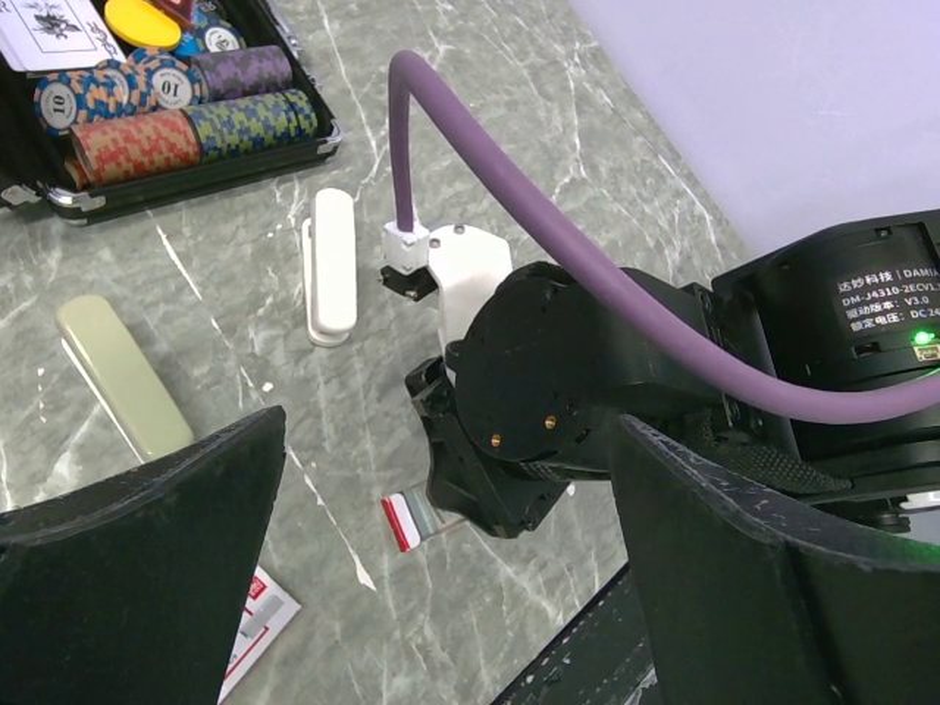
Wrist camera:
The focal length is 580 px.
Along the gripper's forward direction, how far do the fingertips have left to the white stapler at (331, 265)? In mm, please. 216
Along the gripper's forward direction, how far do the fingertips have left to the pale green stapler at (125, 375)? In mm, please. 107
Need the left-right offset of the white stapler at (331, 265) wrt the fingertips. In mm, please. left 91
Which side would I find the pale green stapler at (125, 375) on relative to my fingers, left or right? left
